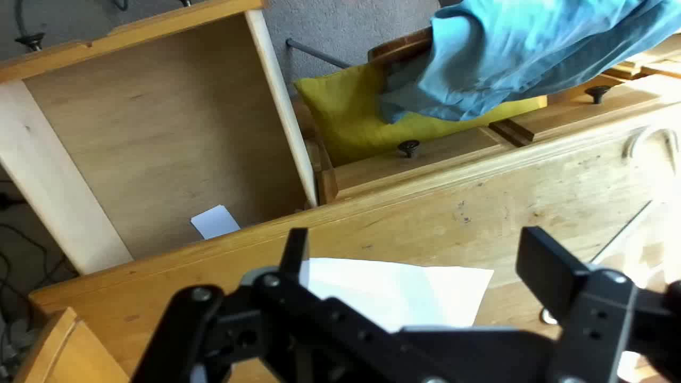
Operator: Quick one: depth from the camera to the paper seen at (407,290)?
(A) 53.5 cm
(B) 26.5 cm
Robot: (A) 53.5 cm
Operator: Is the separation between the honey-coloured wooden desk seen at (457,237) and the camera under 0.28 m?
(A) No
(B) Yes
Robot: (A) No
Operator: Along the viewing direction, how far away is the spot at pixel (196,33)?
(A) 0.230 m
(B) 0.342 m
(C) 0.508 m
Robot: (C) 0.508 m
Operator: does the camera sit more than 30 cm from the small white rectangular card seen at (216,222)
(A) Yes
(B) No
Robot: (A) Yes
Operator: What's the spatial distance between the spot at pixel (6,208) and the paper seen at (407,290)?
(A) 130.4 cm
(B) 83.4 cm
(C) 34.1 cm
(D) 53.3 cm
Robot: (A) 130.4 cm
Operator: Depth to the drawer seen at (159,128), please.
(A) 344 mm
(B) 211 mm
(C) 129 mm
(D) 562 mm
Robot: (D) 562 mm
